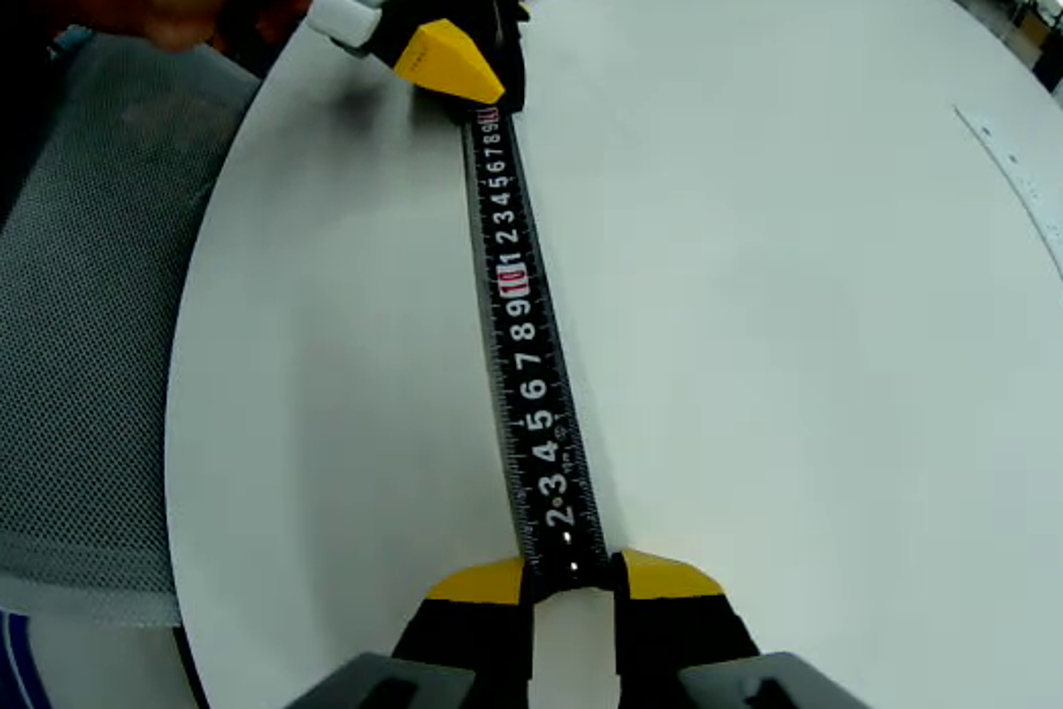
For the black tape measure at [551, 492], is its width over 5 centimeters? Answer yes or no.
No

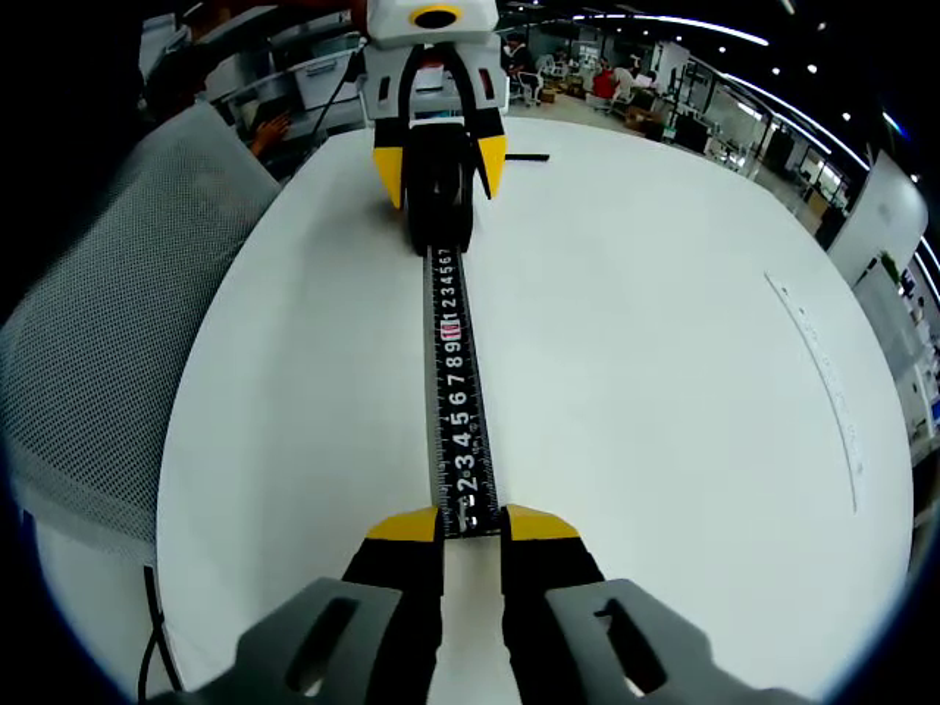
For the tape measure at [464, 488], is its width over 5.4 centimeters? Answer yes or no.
No

